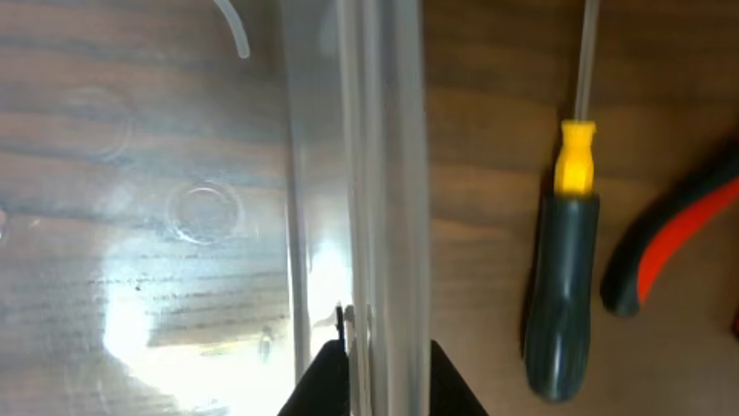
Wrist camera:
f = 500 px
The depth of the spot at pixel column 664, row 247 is 17 centimeters.
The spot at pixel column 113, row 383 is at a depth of 16 centimeters.
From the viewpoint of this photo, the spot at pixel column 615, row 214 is 18 centimeters away.
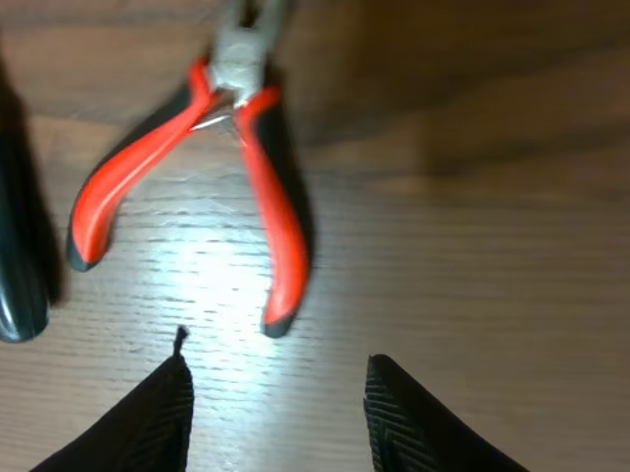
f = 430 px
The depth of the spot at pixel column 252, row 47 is 11 centimeters.
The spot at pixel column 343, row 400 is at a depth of 17 centimeters.
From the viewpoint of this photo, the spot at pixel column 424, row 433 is 7 centimeters away.
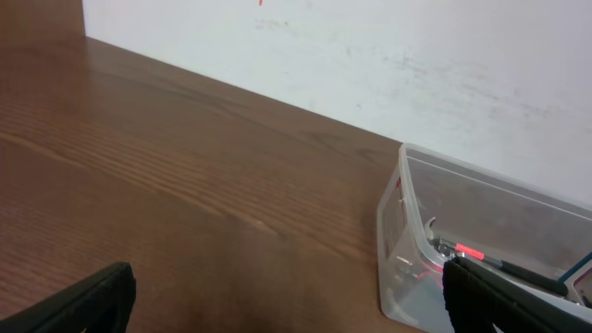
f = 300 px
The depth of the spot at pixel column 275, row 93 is 62 centimeters.
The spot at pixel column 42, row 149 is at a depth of 33 centimeters.
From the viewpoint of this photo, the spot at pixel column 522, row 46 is 49 centimeters away.
